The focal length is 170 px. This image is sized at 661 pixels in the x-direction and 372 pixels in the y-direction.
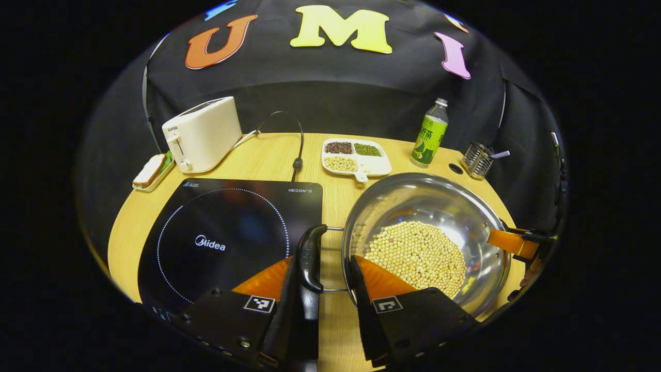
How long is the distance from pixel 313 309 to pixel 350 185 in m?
0.237

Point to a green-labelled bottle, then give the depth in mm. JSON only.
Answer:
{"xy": [429, 135], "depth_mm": 301}

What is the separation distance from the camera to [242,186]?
23.1 cm

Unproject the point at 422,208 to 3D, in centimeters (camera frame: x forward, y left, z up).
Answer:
(23.1, -15.0, -3.5)

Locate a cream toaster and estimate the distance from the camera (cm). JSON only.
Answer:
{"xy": [203, 134], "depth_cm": 25.7}

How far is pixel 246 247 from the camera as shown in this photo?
156mm

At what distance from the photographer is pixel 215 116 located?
28.0 cm

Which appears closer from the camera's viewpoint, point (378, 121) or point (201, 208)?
point (201, 208)

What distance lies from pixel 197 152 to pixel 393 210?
1.321 ft

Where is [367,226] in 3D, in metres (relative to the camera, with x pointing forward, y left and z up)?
(0.200, -0.049, -0.054)

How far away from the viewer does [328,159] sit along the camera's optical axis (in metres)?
0.343

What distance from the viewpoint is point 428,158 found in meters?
0.340

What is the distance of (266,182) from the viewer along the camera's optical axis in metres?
0.242

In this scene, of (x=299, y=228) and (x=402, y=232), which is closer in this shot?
(x=299, y=228)

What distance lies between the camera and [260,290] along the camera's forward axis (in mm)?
79

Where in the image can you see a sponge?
(151, 171)

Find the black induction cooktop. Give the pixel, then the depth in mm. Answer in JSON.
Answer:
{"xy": [227, 237], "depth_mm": 161}

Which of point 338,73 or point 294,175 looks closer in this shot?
point 294,175

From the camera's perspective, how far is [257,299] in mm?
64

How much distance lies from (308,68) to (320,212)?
0.518 meters

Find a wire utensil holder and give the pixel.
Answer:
(476,160)

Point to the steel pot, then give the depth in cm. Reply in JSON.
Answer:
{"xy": [454, 206], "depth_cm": 21.3}

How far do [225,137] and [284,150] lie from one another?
0.550ft
